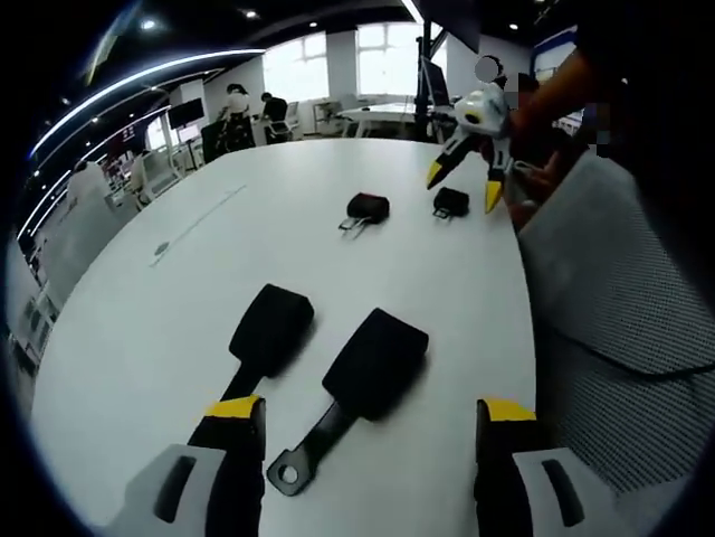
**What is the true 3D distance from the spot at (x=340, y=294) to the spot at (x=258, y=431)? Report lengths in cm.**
16.2 centimetres

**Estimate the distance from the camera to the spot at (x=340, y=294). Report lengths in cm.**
22.9 centimetres

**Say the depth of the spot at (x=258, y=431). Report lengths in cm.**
7.7 centimetres

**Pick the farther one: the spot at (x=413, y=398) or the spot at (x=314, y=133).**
the spot at (x=314, y=133)

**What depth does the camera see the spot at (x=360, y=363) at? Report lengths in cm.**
15.1 centimetres

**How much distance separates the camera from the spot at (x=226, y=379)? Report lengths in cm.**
16.7 centimetres

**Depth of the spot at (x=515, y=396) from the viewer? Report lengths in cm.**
15.0 centimetres

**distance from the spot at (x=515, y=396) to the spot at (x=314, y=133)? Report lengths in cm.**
483.3 centimetres

